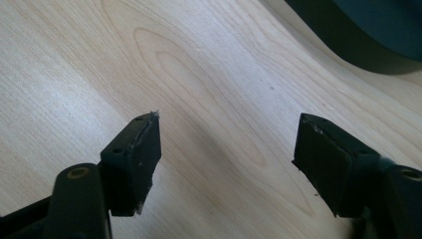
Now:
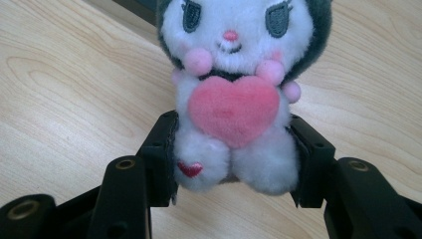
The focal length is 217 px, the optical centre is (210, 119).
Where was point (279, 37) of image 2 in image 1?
moved
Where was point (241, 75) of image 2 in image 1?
moved
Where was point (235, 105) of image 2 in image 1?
moved
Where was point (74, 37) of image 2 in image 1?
[220, 23]
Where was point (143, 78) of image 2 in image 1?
[291, 95]
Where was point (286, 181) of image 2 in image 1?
moved
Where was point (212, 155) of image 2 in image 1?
moved
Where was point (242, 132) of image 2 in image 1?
moved
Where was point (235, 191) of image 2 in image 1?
out of view
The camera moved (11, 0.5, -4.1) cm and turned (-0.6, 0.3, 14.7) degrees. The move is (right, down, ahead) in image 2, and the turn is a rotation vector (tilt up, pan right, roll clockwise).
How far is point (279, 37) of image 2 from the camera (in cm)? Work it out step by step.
In image 1: it moved, so can't triangulate
Depth ≈ 6.7 cm
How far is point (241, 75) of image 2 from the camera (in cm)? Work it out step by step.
In image 1: it moved, so can't triangulate
Depth ≈ 7.0 cm
